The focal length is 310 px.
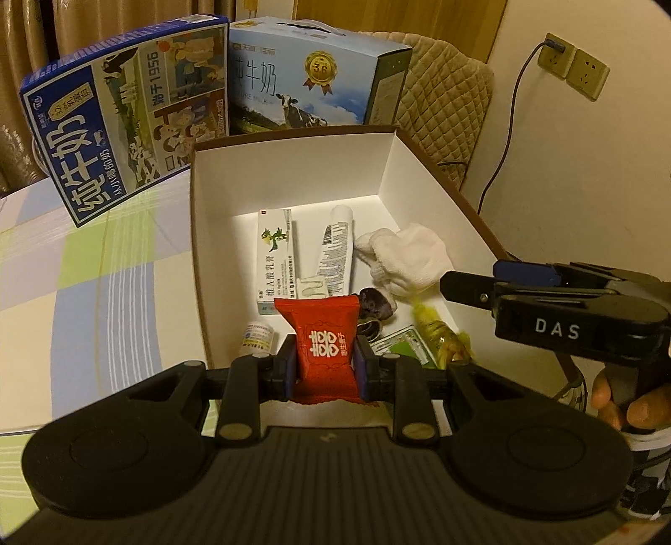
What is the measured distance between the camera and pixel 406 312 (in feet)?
1.07

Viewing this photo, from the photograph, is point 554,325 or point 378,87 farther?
point 378,87

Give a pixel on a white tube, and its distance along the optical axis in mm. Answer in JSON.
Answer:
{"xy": [338, 252], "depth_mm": 345}

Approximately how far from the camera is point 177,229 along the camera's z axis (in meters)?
0.36

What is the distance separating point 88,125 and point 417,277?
418 mm

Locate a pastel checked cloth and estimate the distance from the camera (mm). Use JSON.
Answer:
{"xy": [84, 268], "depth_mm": 308}

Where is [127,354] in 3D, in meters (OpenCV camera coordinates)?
(-0.204, 0.088, 0.262)

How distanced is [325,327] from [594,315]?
0.395 ft

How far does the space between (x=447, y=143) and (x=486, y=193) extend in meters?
0.19

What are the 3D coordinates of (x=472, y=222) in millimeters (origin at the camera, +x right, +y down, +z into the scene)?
(137, -42, 276)

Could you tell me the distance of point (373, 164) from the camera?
39.3cm

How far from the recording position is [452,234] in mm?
308

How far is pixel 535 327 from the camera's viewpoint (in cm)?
11.4

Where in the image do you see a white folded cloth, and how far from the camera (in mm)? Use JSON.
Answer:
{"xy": [405, 258], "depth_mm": 305}

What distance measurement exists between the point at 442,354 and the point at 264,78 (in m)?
0.42

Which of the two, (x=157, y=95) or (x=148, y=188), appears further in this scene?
(x=148, y=188)

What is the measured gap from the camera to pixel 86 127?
26.5 centimetres

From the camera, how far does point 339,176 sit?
1.289ft

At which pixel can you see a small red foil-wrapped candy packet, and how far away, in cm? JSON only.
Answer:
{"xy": [323, 336], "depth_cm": 14.3}

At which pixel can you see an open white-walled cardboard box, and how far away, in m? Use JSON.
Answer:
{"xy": [289, 168], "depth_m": 0.356}

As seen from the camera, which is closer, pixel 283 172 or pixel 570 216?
pixel 283 172

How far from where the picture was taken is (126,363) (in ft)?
0.84

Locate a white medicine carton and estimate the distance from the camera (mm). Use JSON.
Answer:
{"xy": [275, 256], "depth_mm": 325}
